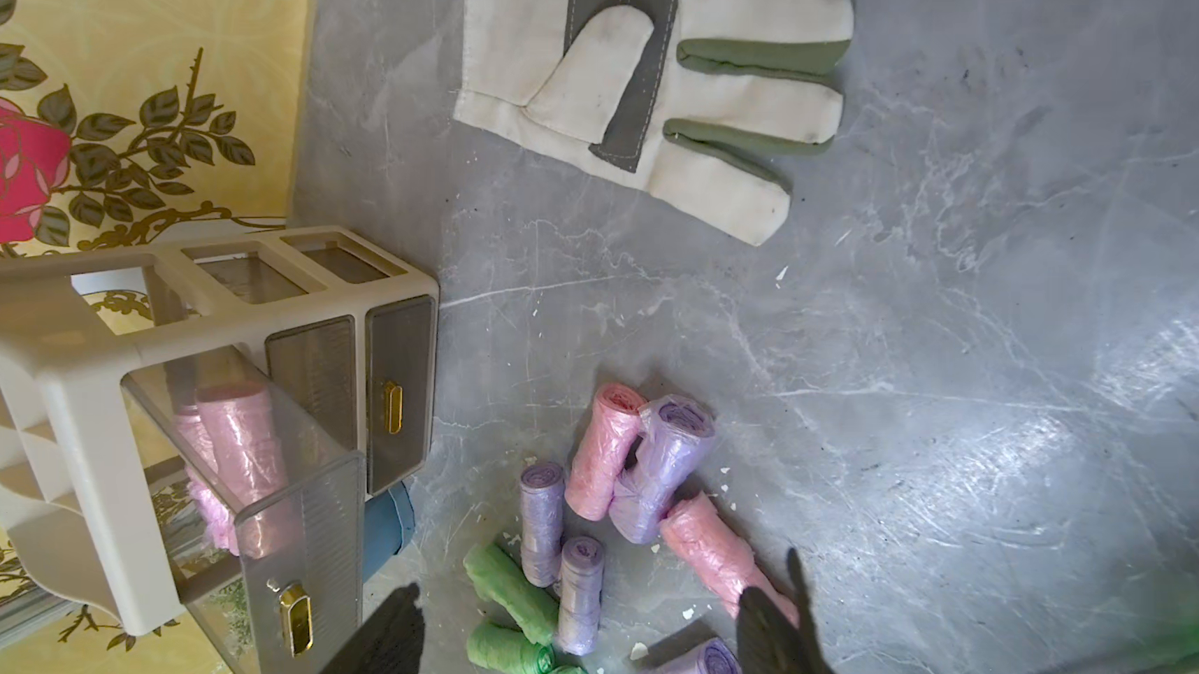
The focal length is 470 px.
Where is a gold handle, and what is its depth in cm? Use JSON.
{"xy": [391, 386], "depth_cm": 42.0}
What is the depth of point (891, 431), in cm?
25.8
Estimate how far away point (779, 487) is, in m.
0.30
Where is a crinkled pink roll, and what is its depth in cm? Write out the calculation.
Location: (615, 421)
Edge pixels: (583, 517), (626, 386)
Size in the image = √((626 - 583)² + (517 - 386)²) = 138 px
True size ≈ 10.0 cm
Depth = focal length × true size / size in the image = 470 × 10.0 / 138 = 34.1 cm
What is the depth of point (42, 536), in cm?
36.1
